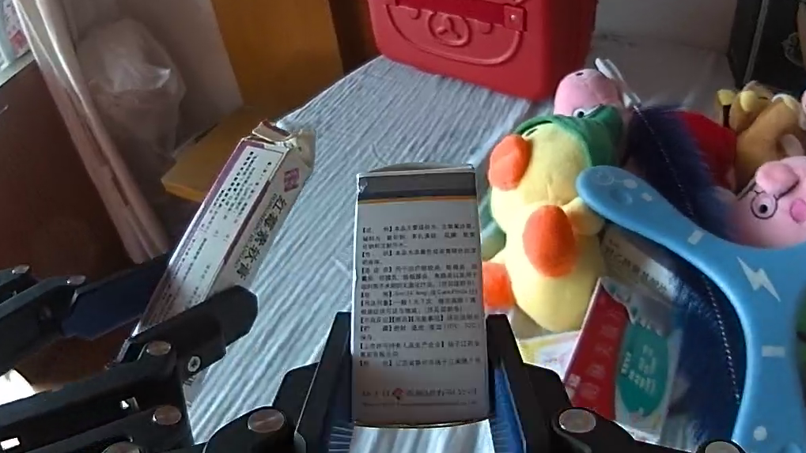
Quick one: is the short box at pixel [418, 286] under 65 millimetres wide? yes
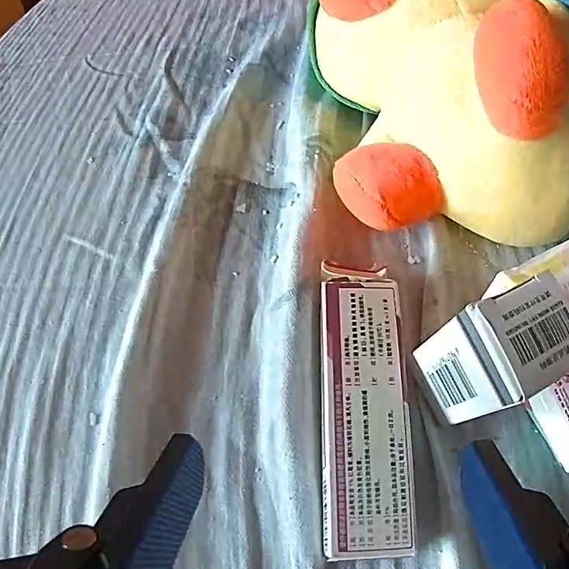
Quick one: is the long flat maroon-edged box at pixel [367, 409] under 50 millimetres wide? yes
